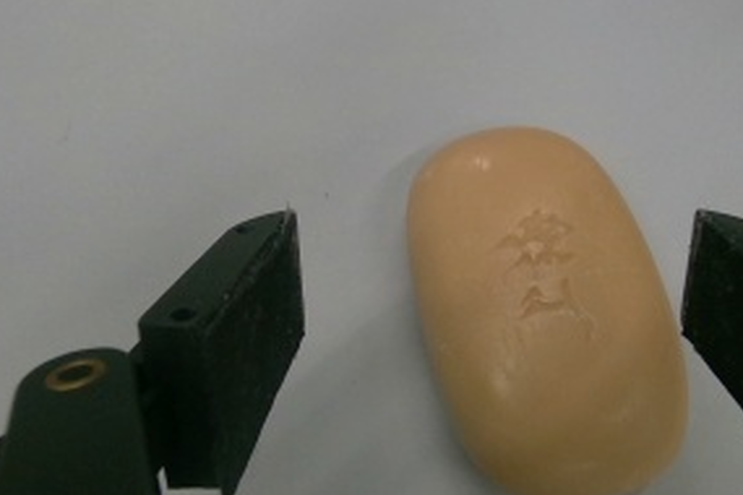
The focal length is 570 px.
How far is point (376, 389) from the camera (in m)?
0.136
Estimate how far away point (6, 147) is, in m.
0.164
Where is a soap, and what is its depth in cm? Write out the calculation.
Position in the image: (548, 329)
Endpoints: (428, 354), (658, 277)
Apparent size = √((658 - 428)² + (354 - 277)²) = 243 px
Physical size ≈ 5.5 cm
Depth = focal length · physical size / apparent size = 570 · 5.5 / 243 = 12.9 cm
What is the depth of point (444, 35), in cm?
18.6
